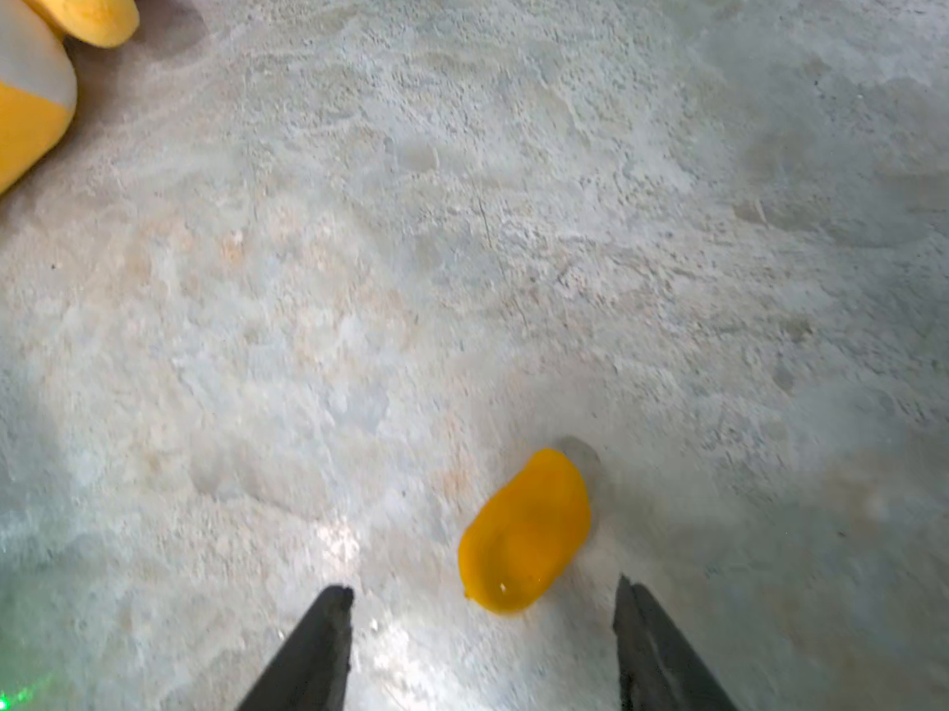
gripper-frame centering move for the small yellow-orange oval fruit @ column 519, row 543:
11 mm right / 20 mm down
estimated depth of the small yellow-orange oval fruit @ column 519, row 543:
133 mm
